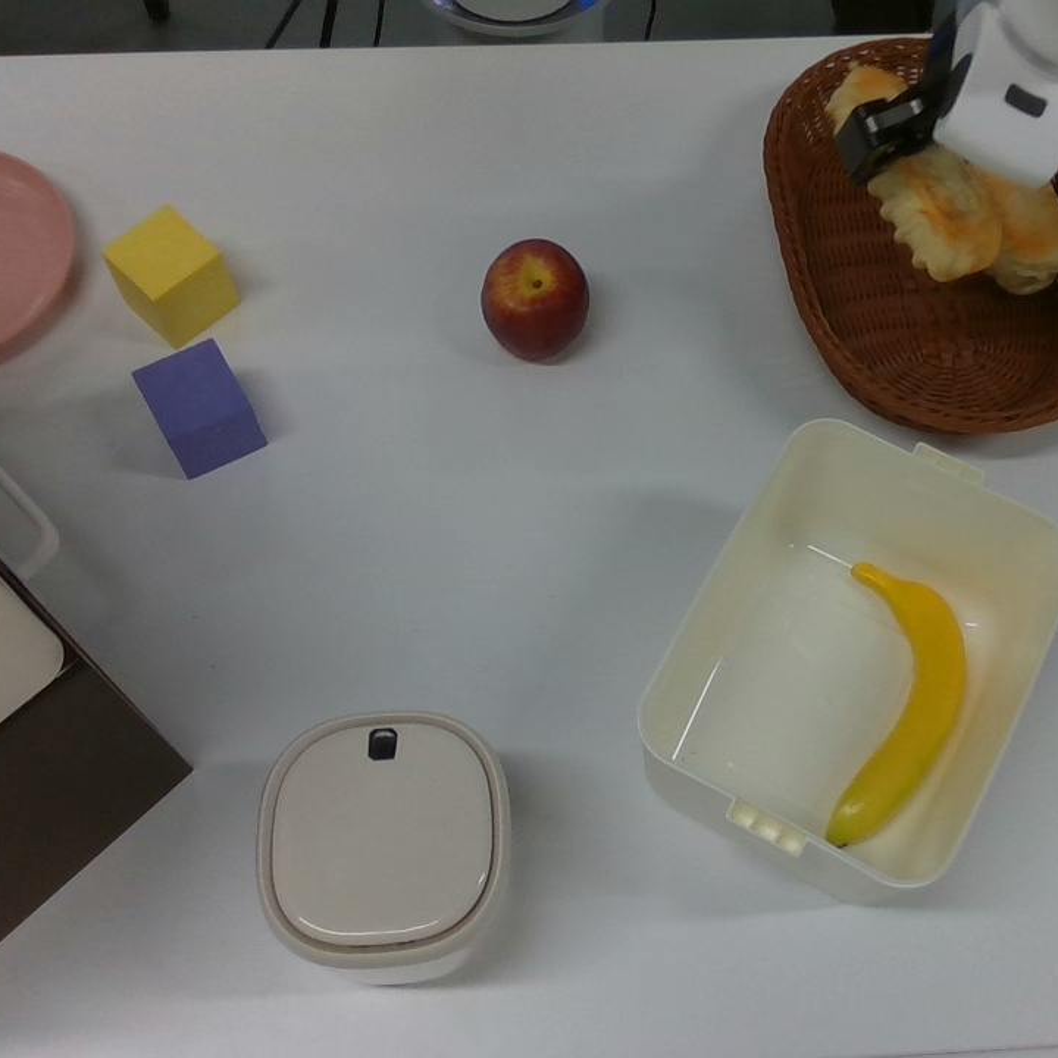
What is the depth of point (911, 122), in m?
0.758
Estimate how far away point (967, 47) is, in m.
0.664
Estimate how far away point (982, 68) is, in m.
0.649
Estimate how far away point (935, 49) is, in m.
0.724
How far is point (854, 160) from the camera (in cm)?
79.4
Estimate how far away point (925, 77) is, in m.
0.738
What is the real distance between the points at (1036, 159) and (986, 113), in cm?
3.5
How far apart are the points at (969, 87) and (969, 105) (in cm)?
0.9
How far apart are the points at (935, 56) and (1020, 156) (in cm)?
10.3
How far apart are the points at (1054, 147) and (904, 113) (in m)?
0.121
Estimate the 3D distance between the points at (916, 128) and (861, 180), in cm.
9.1
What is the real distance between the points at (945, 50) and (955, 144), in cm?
8.4
